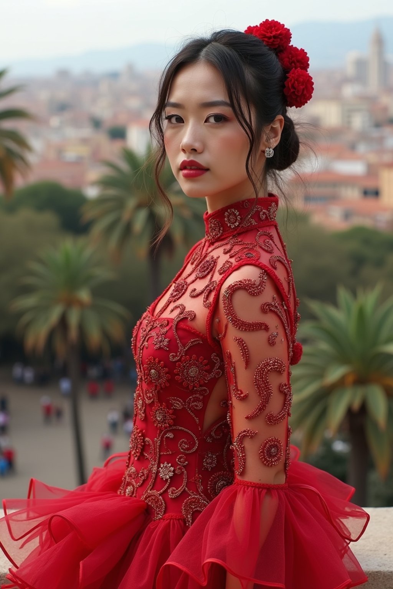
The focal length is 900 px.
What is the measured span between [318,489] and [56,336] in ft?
84.3

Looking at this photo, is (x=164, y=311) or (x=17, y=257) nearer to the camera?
(x=164, y=311)

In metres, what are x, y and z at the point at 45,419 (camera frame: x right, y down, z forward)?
(-6.07, 5.03, 36.25)

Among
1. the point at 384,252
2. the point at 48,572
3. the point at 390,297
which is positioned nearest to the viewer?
the point at 48,572

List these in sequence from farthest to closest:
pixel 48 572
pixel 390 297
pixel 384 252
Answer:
1. pixel 384 252
2. pixel 390 297
3. pixel 48 572

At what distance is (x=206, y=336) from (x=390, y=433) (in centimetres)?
1508

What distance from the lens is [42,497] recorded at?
3.07 metres

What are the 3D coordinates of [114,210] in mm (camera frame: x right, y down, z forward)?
(-2490, -2560, 27469)

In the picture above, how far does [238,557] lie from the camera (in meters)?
2.41

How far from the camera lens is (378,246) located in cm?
4947

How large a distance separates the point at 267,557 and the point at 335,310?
50.4ft

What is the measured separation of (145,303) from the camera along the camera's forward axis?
4316 centimetres

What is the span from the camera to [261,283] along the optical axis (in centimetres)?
253

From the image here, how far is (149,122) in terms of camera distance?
2.98 meters

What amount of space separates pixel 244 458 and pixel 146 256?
29.3 m

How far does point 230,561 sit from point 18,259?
4151 cm

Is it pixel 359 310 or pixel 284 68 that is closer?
pixel 284 68

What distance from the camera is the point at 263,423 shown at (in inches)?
98.6

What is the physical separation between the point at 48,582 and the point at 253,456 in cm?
73

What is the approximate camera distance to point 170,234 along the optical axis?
26.7m

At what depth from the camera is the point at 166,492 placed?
9.02 feet

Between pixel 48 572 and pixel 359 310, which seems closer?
pixel 48 572

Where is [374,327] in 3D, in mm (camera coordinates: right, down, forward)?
(3303, 616, 16781)
